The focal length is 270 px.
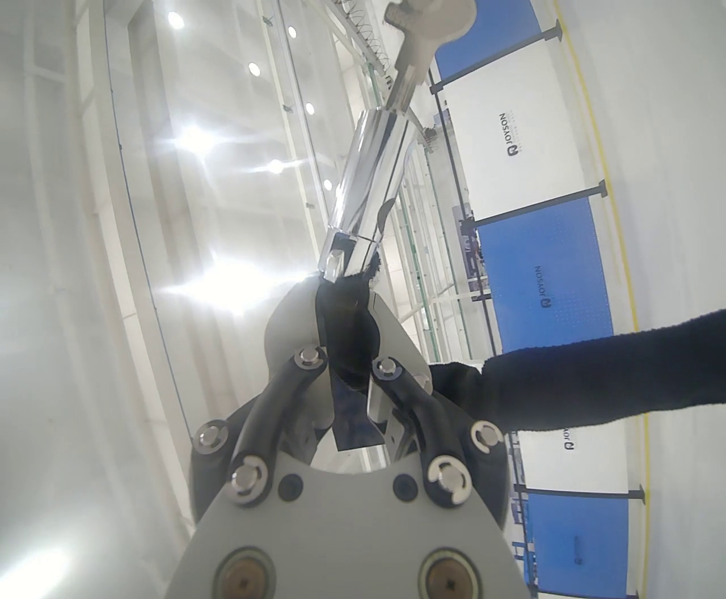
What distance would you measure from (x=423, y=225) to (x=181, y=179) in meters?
3.833

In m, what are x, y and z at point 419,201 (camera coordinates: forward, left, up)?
(4.746, -1.179, 1.731)

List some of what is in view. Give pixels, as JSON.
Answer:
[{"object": "lock", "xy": [368, 171]}, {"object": "key", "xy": [418, 33]}]

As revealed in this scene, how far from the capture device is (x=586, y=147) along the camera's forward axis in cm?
222.2

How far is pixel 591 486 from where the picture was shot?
251.7cm

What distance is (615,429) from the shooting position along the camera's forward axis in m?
2.396

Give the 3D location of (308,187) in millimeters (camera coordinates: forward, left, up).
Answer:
(4178, 672, 1735)

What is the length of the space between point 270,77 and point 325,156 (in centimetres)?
133.5

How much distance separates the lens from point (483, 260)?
2700 mm

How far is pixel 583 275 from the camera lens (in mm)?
2363

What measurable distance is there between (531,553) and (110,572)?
4.397 m

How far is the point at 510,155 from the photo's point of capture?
2471 millimetres

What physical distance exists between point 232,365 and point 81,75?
463.8 centimetres

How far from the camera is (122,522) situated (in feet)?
7.992

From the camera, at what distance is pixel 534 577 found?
2827 millimetres

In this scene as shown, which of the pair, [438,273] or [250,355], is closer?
[250,355]

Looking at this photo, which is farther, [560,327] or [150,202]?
[150,202]
